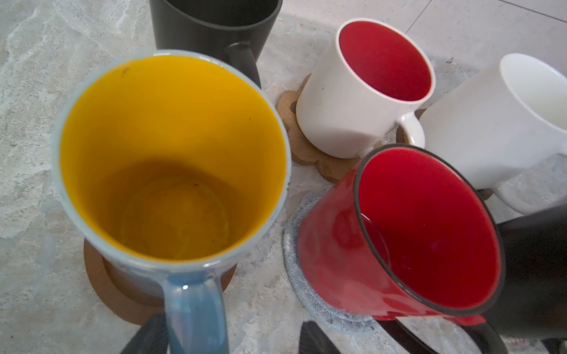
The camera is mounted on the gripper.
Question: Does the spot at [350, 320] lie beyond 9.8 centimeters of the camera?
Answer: Yes.

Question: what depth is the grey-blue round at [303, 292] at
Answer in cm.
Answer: 21.4 centimeters.

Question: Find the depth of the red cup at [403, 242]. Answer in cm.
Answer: 23.2 centimeters.

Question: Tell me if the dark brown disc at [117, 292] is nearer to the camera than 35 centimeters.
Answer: Yes.

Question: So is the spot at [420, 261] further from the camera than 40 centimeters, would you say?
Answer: No.

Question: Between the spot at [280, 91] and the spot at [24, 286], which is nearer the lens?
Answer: The spot at [24, 286].

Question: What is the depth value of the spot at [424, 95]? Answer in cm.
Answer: 22.8 centimeters.

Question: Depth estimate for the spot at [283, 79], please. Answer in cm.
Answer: 31.1 centimeters.

